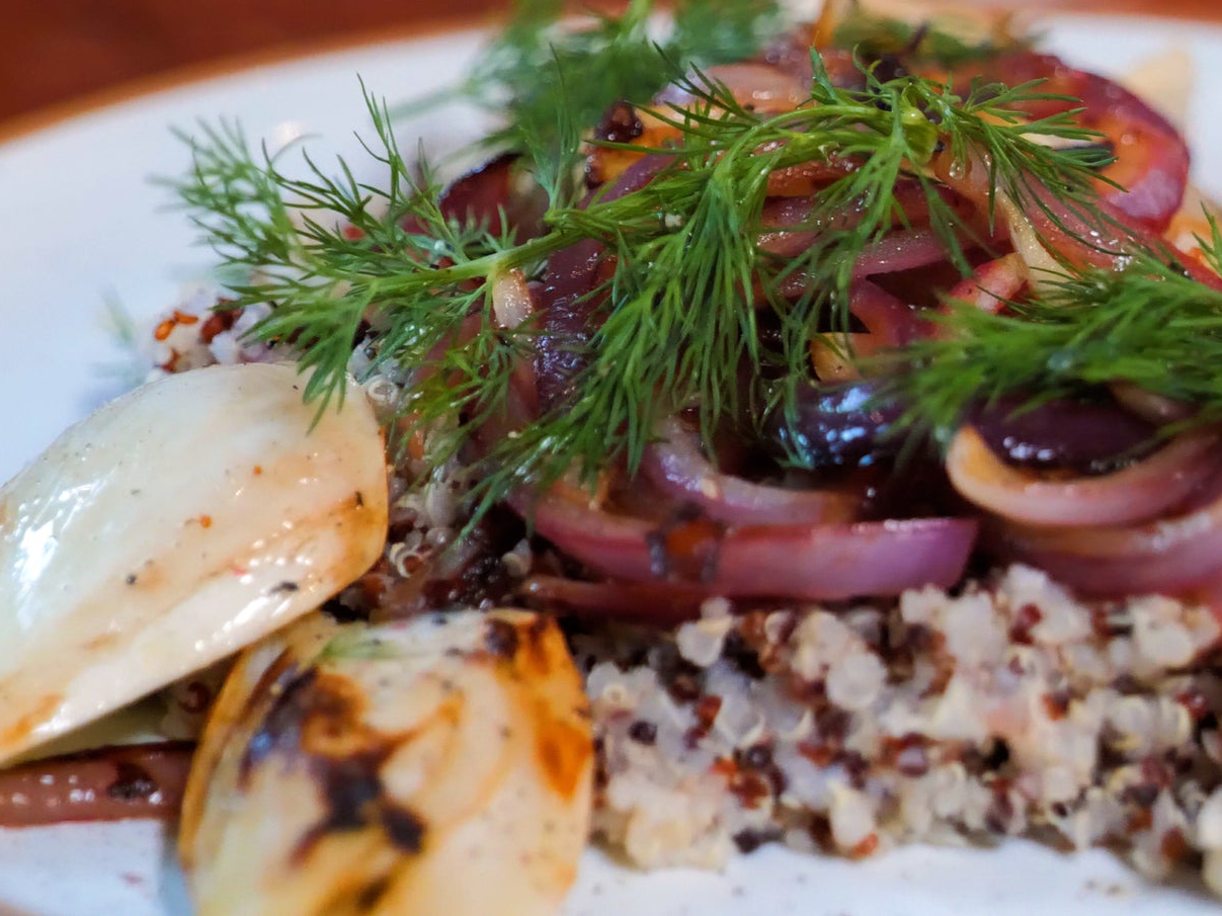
the sliced red onion @ (761, 552) observed depth: 0.183 meters
the cooked quinoa @ (1004, 708) distance to camera: 0.182 meters
point (948, 752) camera depth: 0.184 meters
camera depth of point (744, 728): 0.185 meters
point (920, 279) depth value: 0.204 meters
